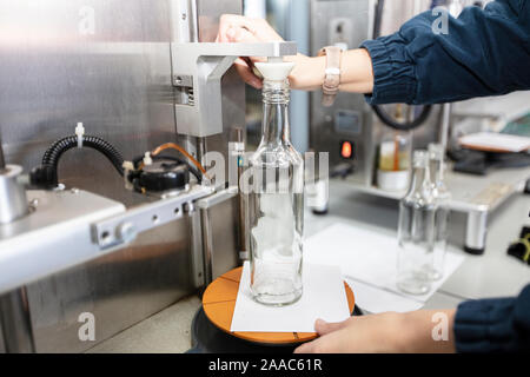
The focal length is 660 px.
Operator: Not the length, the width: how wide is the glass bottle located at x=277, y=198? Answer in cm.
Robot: 6.2
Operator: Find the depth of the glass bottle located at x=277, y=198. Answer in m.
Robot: 0.765
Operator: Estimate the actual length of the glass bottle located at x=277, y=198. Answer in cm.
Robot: 27.5
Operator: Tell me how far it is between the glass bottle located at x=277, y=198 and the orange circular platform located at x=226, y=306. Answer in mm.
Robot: 137
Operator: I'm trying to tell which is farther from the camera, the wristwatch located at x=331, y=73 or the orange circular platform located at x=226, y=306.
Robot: wristwatch
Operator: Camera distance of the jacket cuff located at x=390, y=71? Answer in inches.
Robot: 33.6
